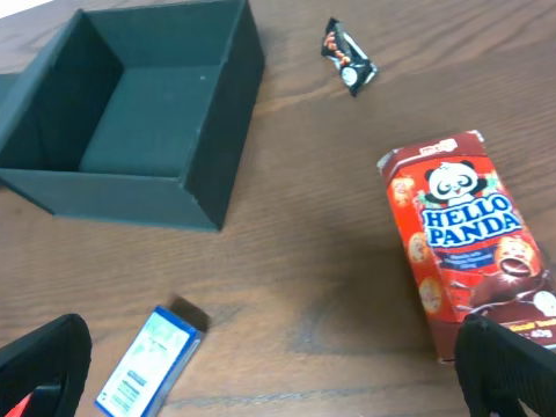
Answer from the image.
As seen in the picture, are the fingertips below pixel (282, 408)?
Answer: no
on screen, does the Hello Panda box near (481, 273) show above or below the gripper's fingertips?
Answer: above
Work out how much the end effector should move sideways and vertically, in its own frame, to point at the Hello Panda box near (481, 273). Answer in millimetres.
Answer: 122 right / 55 down
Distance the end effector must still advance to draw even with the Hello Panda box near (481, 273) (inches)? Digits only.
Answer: 4.4
